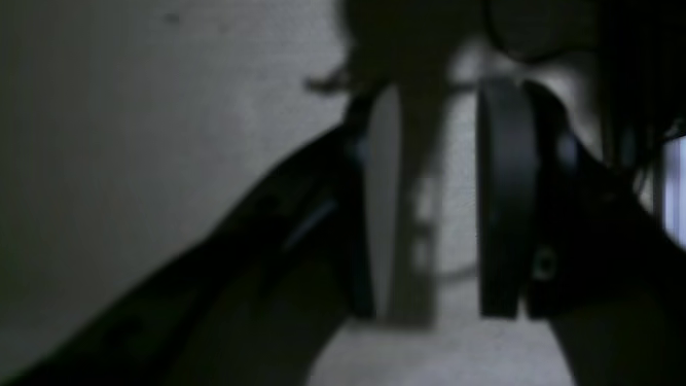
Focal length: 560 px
- Check which of pixel (400,6) and pixel (175,105) is farther from the camera.
- pixel (175,105)
- distance from pixel (400,6) to pixel (324,44)?
- approximately 3.8 cm
- What depth does the camera see pixel (86,248) at?
- approximately 30.5 cm
- Say which is more distant from the camera: pixel (324,44) or pixel (66,202).
- pixel (66,202)
- What's the distance to pixel (265,16) from the camera position?
- approximately 25.1 cm
